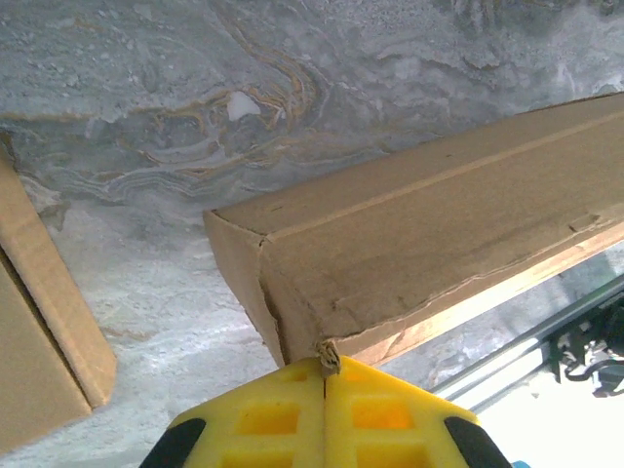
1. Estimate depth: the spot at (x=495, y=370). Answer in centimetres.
roughly 39.8 cm
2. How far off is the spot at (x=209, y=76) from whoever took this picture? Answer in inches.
roughly 9.5 in
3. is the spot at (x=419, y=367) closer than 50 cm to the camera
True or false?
true
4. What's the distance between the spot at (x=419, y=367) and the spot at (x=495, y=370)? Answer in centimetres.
roughly 10.2 cm
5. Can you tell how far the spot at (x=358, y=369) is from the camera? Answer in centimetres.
roughly 8.1 cm
